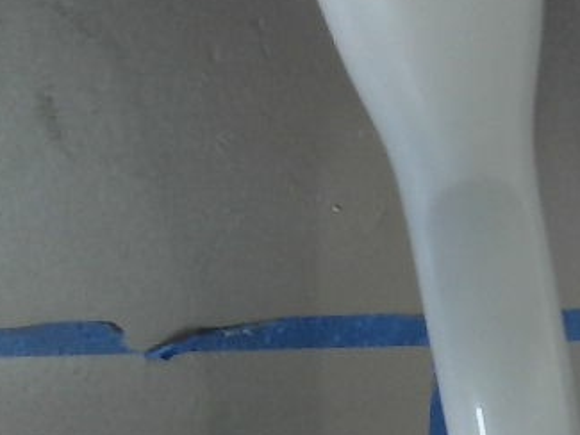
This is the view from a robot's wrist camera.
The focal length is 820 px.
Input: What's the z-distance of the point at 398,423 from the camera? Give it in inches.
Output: Close to 9 inches.
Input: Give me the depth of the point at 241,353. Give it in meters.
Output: The depth is 0.22 meters.
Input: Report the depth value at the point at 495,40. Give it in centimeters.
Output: Maybe 13 centimeters.
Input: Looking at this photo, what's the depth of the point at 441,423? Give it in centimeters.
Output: 23 centimeters or so.
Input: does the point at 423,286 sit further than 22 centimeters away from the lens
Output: nope
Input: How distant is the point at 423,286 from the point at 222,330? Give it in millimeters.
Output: 84 millimeters or so.
